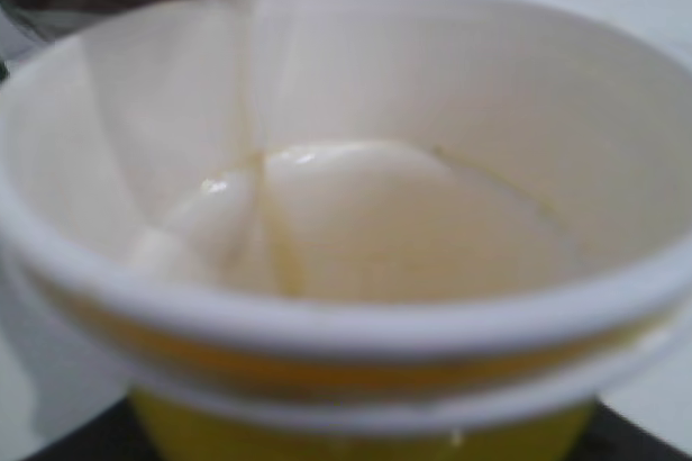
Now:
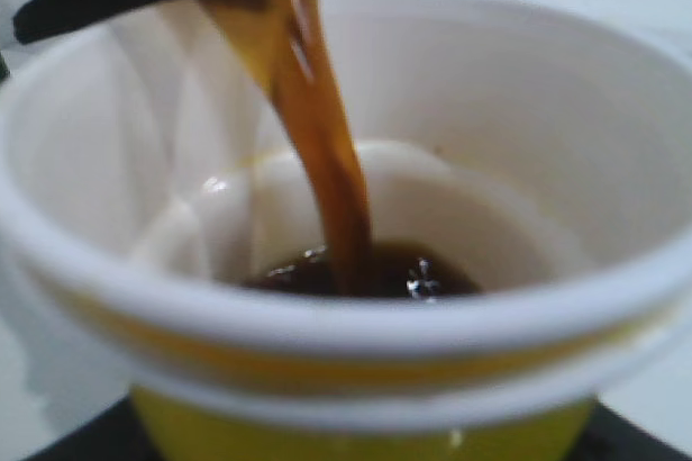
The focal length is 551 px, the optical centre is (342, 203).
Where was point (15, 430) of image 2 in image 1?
[16, 438]
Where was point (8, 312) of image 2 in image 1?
[10, 320]
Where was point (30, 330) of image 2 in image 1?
[32, 338]
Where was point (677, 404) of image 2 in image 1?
[677, 413]
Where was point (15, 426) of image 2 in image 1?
[16, 435]
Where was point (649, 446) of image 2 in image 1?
on the gripper
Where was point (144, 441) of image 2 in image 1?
on the gripper
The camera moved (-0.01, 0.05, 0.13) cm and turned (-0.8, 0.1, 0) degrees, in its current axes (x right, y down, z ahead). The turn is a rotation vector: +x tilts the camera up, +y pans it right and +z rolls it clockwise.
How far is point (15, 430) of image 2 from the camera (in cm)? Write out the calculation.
Same point in image 1: (16, 438)
Lens distortion: small
Without the rotation = (16, 438) rotated by (0.8, -0.1, 0) degrees = (17, 429)
Disparity in x = 17 − 15 = 2 px, too small to triangulate
Estimated depth ≈ 16.3 cm
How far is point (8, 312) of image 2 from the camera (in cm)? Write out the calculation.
Same point in image 1: (10, 320)
Lens distortion: small
Without the rotation = (10, 320) rotated by (0.8, -0.1, 0) degrees = (10, 312)
Disparity in x = 10 − 8 = 2 px, too small to triangulate
Estimated depth ≈ 20.0 cm
